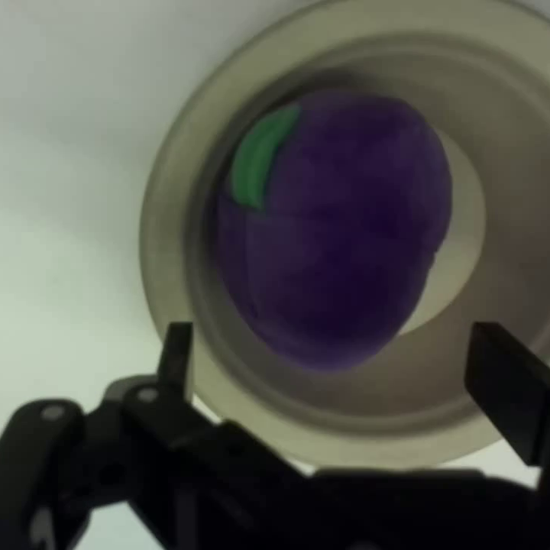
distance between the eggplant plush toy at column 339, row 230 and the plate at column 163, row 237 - 6.5 cm
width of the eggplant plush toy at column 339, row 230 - 6.9 cm
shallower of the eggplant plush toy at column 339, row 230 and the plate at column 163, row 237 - The eggplant plush toy
